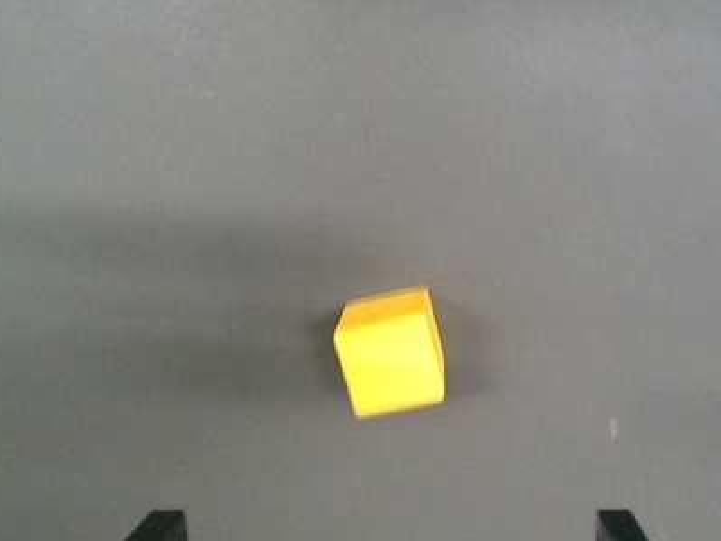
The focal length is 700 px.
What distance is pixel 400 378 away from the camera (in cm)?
36.4

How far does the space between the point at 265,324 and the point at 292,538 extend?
0.491ft

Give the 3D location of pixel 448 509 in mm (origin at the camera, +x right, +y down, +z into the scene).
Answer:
(57, 154, 441)

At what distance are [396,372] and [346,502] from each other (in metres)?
0.130

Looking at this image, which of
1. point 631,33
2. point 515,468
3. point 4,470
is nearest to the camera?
point 631,33

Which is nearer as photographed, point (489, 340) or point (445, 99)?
point (445, 99)

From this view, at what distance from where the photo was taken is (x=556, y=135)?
1.225ft

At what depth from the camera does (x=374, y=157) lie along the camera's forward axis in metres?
0.387

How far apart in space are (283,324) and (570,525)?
0.226m

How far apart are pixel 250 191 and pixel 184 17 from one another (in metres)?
0.097

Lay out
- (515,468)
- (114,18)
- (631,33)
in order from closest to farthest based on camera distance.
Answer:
1. (631,33)
2. (114,18)
3. (515,468)

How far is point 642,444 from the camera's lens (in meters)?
0.416

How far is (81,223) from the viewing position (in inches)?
16.29

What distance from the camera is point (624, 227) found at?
38.2 cm

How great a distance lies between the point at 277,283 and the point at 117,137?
0.119 meters

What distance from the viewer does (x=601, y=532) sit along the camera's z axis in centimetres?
13.8

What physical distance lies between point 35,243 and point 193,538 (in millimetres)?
212

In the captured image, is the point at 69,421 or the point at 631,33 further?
the point at 69,421

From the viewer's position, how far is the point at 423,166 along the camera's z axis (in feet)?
1.264

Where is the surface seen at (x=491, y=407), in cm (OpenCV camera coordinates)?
(8.1, 8.4, 41.9)

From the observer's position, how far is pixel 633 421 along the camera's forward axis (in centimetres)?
41.2

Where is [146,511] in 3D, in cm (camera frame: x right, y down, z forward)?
(-13.9, 15.8, 46.2)

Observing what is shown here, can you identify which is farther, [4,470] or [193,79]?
[4,470]
